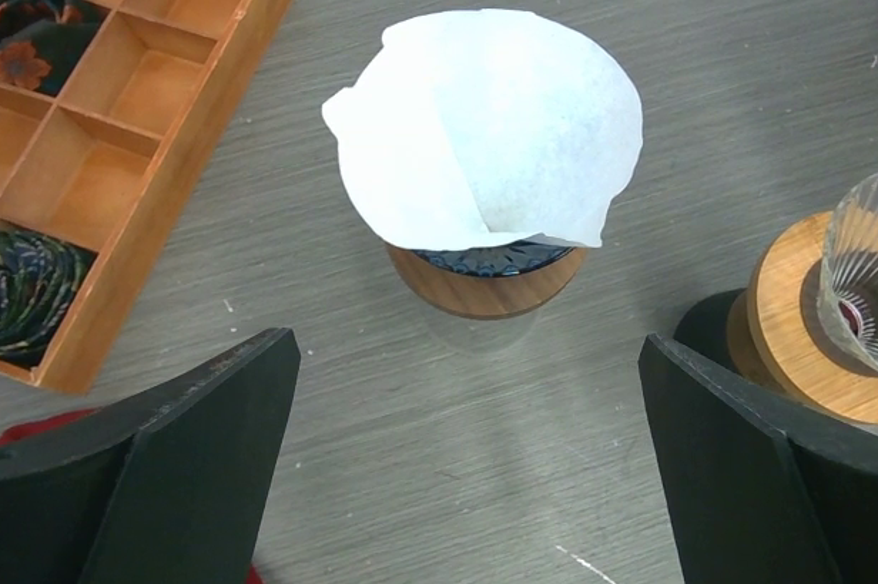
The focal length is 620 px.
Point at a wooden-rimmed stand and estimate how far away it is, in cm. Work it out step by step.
Pixel: (472, 298)
Edge pixels: (404, 282), (566, 284)
Size in pixels = √((566 - 404)² + (284 - 282)²) = 162 px
Actual size ≈ 7.4 cm
Depth = focal length × actual size / size in pixels = 620 × 7.4 / 162 = 28.3 cm
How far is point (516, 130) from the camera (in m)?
0.23
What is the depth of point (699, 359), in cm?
12.0
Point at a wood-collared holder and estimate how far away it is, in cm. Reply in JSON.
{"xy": [753, 326], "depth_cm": 28.2}
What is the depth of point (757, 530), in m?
0.09
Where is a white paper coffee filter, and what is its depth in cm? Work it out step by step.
Pixel: (485, 121)
Edge pixels: (336, 133), (641, 125)
Size in pixels = √((641 - 336)² + (133 - 125)²) = 305 px
Actual size ≈ 10.9 cm
Depth = focal length × actual size / size in pixels = 620 × 10.9 / 305 = 22.2 cm
